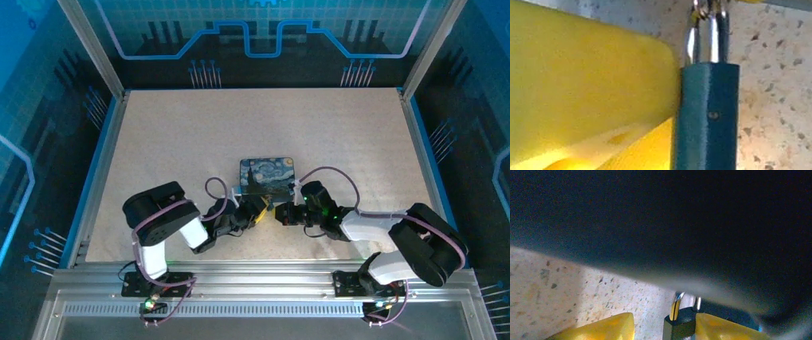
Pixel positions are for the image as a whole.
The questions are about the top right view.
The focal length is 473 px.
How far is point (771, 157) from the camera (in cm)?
13.3
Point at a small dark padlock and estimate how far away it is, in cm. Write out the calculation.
Pixel: (709, 128)
Endpoints: (681, 87), (737, 91)
Size in pixels = √((737 − 681)² + (91 − 87)²) = 56 px
True size ≈ 1.1 cm
Distance from the camera = focal length × true size / size in pixels = 473 × 1.1 / 56 = 9.3 cm
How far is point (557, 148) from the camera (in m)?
0.081
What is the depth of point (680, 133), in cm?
9.6
